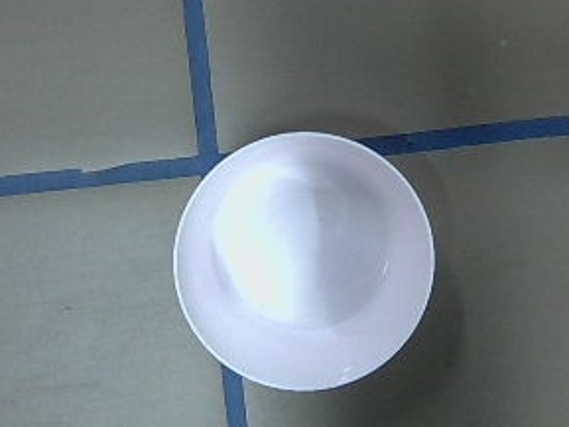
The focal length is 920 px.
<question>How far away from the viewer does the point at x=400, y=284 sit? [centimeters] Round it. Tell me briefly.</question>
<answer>Approximately 44 centimeters.</answer>
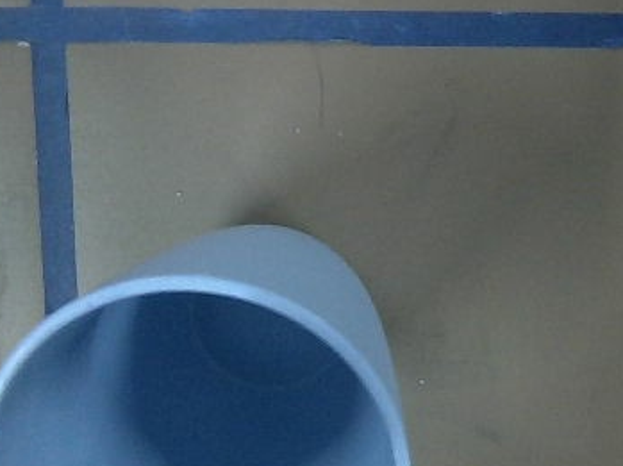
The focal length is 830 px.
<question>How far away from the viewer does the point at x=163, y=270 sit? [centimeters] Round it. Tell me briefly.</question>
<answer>Approximately 16 centimeters.</answer>
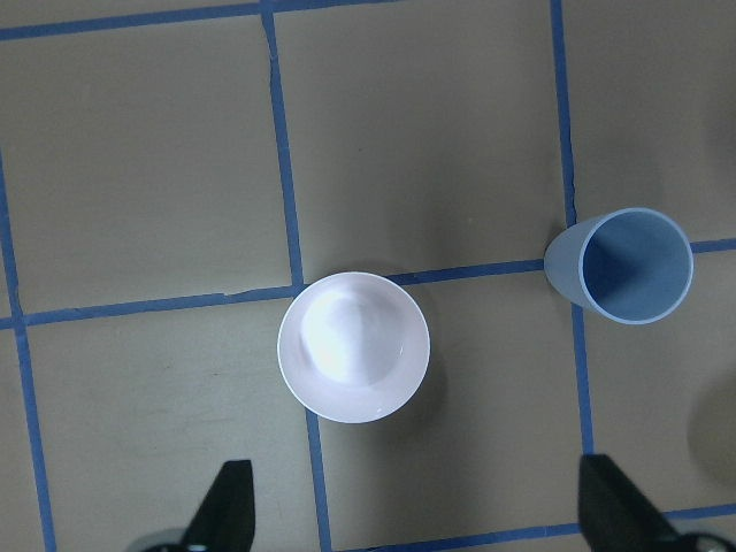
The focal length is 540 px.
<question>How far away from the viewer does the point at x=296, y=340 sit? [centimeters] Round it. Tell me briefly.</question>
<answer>Approximately 44 centimeters.</answer>
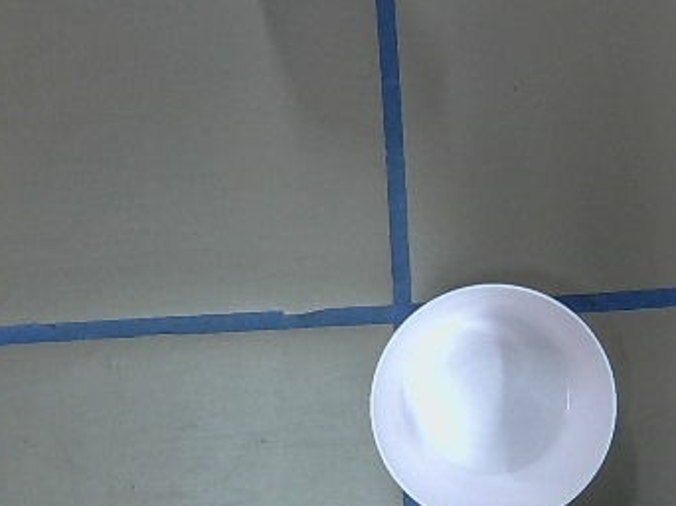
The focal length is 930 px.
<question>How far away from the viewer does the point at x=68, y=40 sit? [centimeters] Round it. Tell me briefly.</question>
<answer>Approximately 51 centimeters.</answer>
